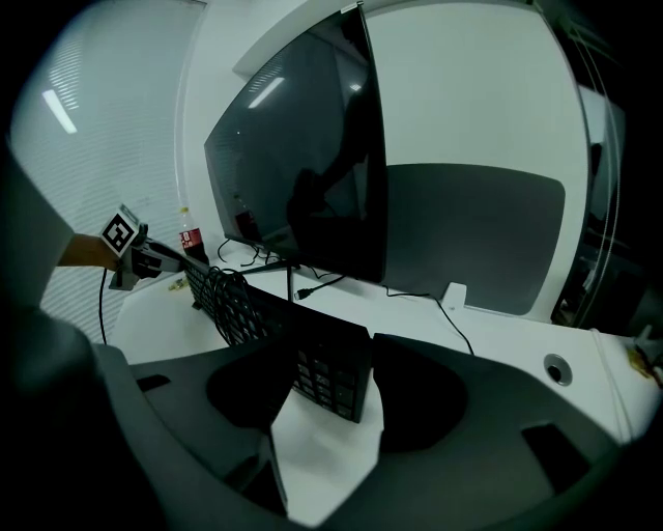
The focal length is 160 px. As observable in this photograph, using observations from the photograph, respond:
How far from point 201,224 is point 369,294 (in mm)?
797

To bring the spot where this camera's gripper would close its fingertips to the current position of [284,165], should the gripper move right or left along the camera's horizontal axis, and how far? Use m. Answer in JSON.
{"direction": "left", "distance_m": 0.070}

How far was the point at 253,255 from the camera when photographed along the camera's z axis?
651 millimetres

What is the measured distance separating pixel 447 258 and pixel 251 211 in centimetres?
42.5

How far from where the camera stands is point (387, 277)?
339mm

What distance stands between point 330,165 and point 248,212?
275 mm

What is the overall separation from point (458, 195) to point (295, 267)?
0.450m

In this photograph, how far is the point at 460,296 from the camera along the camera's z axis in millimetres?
240

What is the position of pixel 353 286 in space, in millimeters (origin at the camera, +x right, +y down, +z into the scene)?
(50, 61, 377)

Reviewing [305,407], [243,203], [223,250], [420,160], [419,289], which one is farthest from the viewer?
[223,250]

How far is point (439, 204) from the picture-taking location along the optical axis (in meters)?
0.215

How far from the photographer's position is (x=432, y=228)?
0.238 metres

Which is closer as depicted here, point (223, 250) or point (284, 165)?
point (284, 165)

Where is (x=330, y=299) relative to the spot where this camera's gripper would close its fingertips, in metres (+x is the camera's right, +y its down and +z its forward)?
(0.002, 0.029, 0.231)

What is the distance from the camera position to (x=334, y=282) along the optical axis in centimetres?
39.9

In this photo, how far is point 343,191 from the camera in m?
0.183

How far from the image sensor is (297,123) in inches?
6.75

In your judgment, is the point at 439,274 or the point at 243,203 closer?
the point at 439,274

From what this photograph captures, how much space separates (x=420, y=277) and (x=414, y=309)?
6.4 cm

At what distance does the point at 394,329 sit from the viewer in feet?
0.796

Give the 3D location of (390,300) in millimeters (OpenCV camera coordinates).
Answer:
(121, 82, 317)

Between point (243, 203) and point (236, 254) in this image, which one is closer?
point (243, 203)

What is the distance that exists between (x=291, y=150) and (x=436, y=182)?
0.225m

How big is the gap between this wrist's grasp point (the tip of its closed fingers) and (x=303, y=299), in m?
0.248

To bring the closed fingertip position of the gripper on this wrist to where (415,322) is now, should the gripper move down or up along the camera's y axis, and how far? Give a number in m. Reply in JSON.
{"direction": "down", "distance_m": 0.055}

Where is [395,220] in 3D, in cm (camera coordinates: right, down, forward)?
(11.4, -7.6, 27.3)

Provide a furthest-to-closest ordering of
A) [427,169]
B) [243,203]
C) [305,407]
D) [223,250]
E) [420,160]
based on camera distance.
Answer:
1. [223,250]
2. [243,203]
3. [420,160]
4. [427,169]
5. [305,407]
